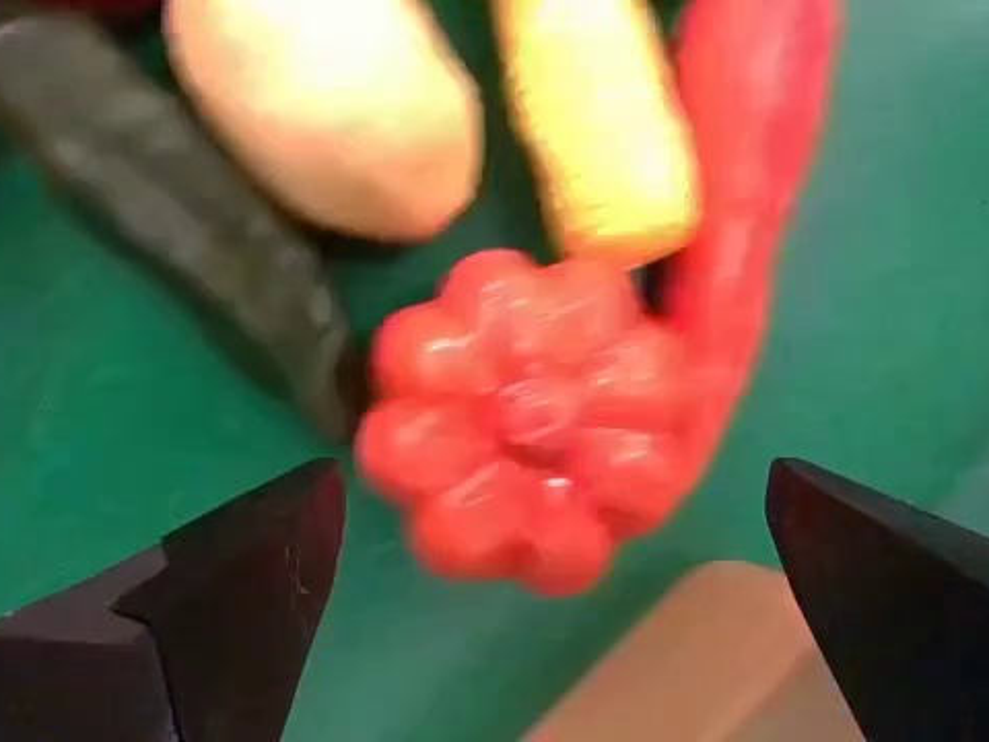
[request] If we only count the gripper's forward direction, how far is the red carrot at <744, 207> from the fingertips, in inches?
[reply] 3.2 in
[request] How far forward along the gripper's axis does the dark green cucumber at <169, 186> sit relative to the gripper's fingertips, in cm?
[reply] 6.3 cm
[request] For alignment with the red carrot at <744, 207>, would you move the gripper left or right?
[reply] right
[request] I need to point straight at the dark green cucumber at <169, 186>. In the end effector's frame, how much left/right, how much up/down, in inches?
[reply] left: 3.4 in, up: 1.7 in
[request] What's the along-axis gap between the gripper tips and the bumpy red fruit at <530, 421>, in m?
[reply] 0.030 m
